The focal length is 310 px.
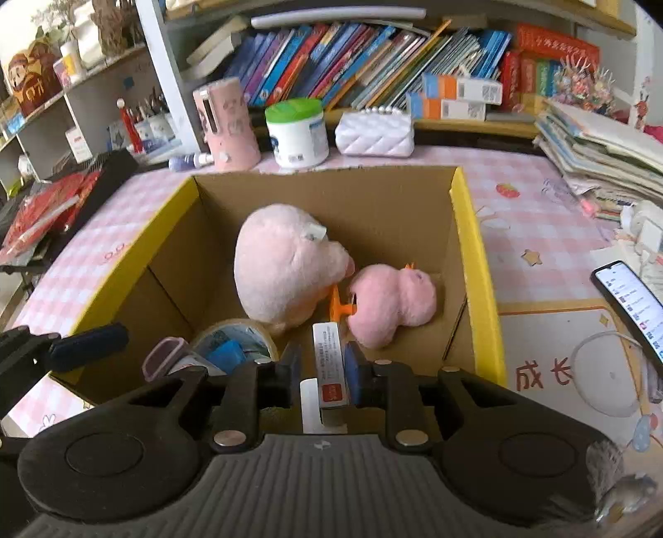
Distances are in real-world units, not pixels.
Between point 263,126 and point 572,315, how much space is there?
0.574 metres

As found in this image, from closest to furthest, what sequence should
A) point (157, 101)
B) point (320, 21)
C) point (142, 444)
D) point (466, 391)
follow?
point (142, 444)
point (466, 391)
point (320, 21)
point (157, 101)

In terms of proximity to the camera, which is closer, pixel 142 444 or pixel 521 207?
pixel 142 444

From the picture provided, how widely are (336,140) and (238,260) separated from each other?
0.330 meters

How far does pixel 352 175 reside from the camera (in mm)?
235

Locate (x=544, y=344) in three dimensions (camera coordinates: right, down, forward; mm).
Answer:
(201, 63, 218)

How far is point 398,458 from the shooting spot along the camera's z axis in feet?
0.164

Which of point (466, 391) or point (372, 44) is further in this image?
point (372, 44)

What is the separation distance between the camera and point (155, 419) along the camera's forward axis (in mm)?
58

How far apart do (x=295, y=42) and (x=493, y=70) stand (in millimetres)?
384

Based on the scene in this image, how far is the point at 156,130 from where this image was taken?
2.404 feet

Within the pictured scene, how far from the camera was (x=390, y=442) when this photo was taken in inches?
2.16

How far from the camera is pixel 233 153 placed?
48.9 cm

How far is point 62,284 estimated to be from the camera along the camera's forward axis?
1.284 feet

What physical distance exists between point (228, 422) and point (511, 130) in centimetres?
62.4

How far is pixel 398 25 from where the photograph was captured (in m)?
0.409

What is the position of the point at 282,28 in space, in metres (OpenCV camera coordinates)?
(-0.071, -0.471, 0.451)

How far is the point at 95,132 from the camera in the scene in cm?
67.1

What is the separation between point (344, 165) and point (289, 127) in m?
0.106

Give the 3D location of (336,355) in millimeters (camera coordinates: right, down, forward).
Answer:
(7, 32, 122)

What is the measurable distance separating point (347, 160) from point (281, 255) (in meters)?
0.336

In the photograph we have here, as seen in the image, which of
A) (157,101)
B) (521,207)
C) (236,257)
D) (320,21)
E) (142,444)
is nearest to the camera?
(142,444)

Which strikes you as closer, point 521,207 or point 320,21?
point 521,207
